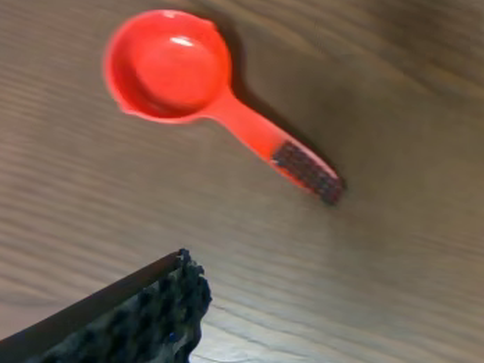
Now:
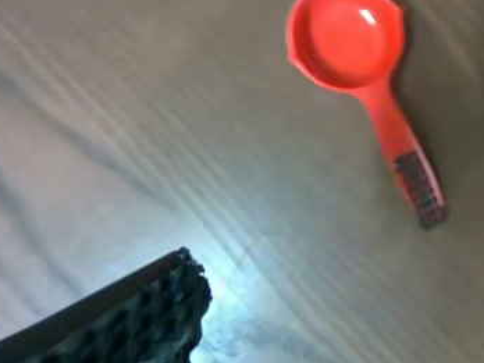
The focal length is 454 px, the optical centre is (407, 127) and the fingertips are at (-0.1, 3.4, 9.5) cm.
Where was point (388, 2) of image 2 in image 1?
[197, 20]
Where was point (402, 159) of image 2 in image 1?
[279, 153]
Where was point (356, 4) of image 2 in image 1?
[168, 36]
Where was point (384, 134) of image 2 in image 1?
[251, 137]
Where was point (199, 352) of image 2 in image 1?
out of view
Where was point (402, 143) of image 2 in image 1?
[272, 139]
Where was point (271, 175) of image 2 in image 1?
[163, 228]
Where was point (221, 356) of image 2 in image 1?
out of view
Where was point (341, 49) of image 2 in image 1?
[175, 81]
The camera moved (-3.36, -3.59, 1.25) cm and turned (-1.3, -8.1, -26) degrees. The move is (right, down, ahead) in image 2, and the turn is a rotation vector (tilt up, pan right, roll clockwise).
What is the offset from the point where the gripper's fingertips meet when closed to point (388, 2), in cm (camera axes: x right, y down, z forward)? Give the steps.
Same point in image 1: (197, 20)
Lens distortion: small
Corrected for the turn = (197, 20) rotated by (1.3, 8.1, 26) degrees = (334, -50)
Shift in x = 334 - 388 = -54 px
Pixels from centre = 334 - 407 = -73 px
Depth = (focal length · move right - pixels from centre · move ahead) / shift = (454 · (-3.36) - (-73) · 1.25) / (-54) = (-1525.44 - (-91.25)) / (-54) = -1434.19 / (-54) = 26.6 cm
Right of the camera = (x - centre x) · depth / focal length = (388 - 407) · 26.6 / 454 = -1.1 cm
Down from the camera = (y - centre y) · depth / focal length = (2 - 127) · 26.6 / 454 = -7.3 cm
From the fingertips = (right, down, depth) - fingertips = (-1.1, -7.3, 26.6) - (-0.1, 3.4, 9.5) = (-1.0, -10.7, 17.1) cm
Is that point where the fingertips would close? no
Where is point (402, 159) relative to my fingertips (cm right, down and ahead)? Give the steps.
Same point in image 1: (279, 153)
Lens distortion: small
Corrected for the turn = (279, 153) rotated by (1.3, 8.1, 26) degrees = (348, 99)
Shift in y = 99 - 159 = -60 px
Pixels from centre = 99 - 127 = -28 px
Depth = (focal length · move down - pixels from centre · move ahead) / shift = (454 · (-3.59) - (-28) · 1.25) / (-60) = (-1629.86 - (-35)) / (-60) = -1594.86 / (-60) = 26.6 cm
Right of the camera = (x - centre x) · depth / focal length = (402 - 407) · 26.6 / 454 = -0.3 cm
Down from the camera = (y - centre y) · depth / focal length = (159 - 127) · 26.6 / 454 = 1.9 cm
From the fingertips = (right, down, depth) - fingertips = (-0.3, 1.9, 26.6) - (-0.1, 3.4, 9.5) = (-0.2, -1.5, 17.1) cm
Is that point where the fingertips would close? no
